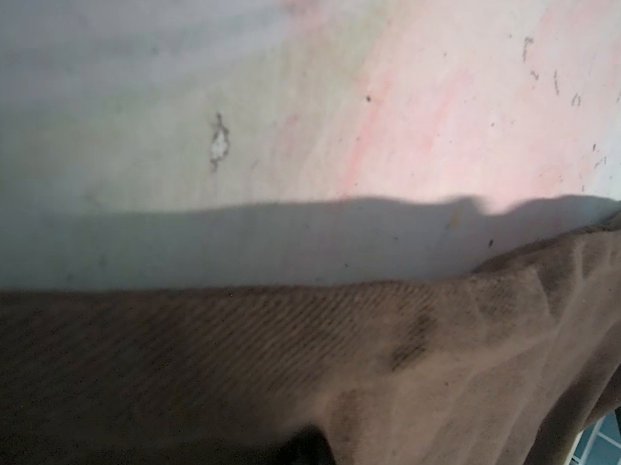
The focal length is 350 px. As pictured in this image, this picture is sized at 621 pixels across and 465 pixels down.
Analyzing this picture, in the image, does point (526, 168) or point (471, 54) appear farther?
point (526, 168)

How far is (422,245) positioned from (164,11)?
0.087m

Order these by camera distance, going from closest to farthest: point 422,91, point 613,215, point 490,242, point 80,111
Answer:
point 80,111 < point 422,91 < point 490,242 < point 613,215

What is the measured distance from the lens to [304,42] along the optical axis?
0.066m

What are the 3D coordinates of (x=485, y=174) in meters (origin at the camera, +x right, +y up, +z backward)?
(0.060, 0.018, -0.121)

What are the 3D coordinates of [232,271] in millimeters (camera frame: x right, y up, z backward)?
(-16, -8, -70)

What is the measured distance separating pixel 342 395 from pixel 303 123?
0.203 feet

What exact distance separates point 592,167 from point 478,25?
148 mm

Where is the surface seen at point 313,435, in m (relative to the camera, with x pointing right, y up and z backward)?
(0.001, -0.047, -0.085)

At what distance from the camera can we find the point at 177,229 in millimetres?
60

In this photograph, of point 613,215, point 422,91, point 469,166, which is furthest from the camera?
point 613,215

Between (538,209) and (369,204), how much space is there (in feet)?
0.375

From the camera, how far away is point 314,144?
73mm

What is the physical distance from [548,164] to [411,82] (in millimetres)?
105

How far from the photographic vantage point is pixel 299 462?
3.13 inches

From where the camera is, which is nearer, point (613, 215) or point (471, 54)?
point (471, 54)

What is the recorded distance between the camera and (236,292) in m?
0.066

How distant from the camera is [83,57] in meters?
0.047

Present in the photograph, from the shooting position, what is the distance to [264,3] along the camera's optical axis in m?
0.059

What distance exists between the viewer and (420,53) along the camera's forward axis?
3.35 inches

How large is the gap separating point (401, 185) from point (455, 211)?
0.032 metres

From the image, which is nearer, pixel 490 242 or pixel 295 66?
pixel 295 66

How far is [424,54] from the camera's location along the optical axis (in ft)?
0.281
